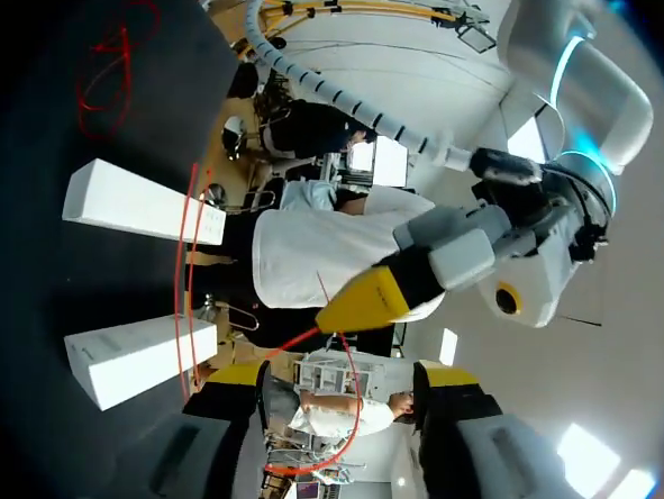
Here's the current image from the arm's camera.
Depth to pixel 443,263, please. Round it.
10 cm or so.
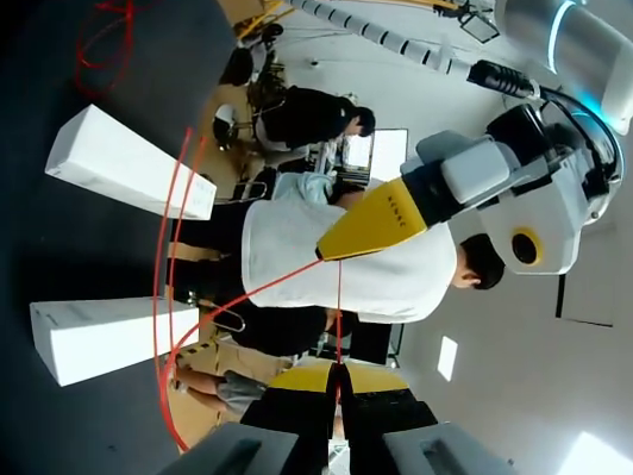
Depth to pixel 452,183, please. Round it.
10 cm or so.
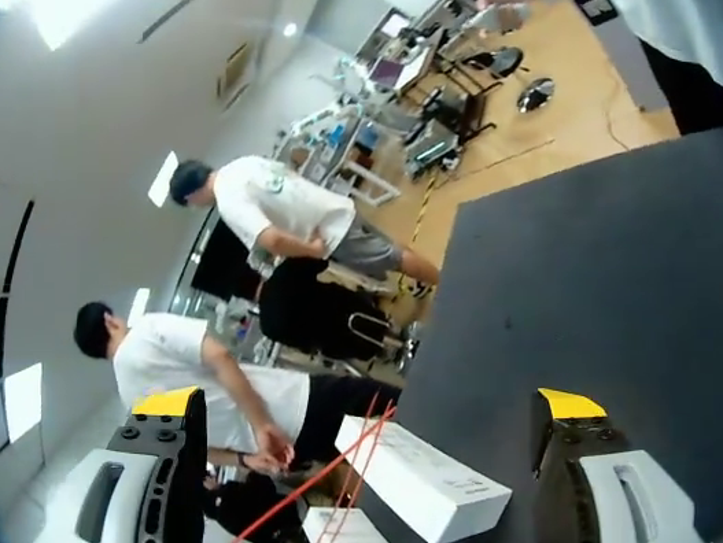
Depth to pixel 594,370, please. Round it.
23 cm or so.
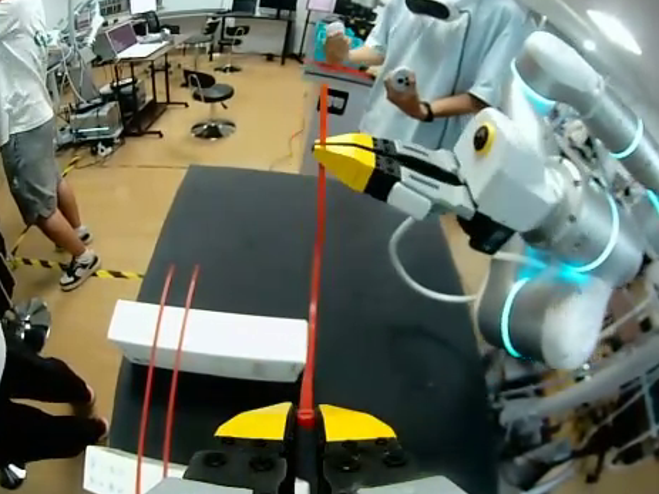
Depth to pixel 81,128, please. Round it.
170 cm or so.
